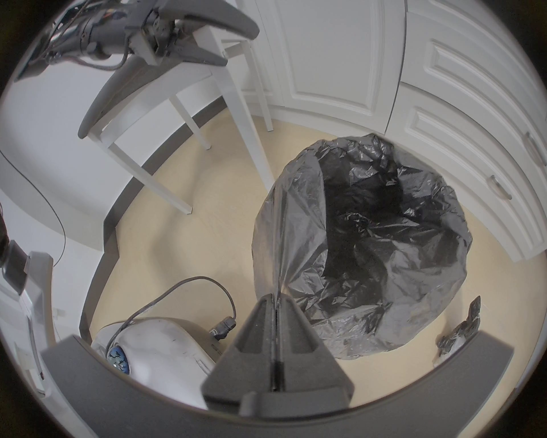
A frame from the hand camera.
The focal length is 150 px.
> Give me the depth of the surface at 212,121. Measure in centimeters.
82.6 centimeters or so.
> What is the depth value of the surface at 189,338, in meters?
I'd estimate 0.138 meters.
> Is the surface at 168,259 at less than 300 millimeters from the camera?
No.
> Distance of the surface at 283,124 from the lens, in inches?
Its depth is about 24.0 inches.
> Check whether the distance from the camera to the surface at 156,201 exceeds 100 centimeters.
No.
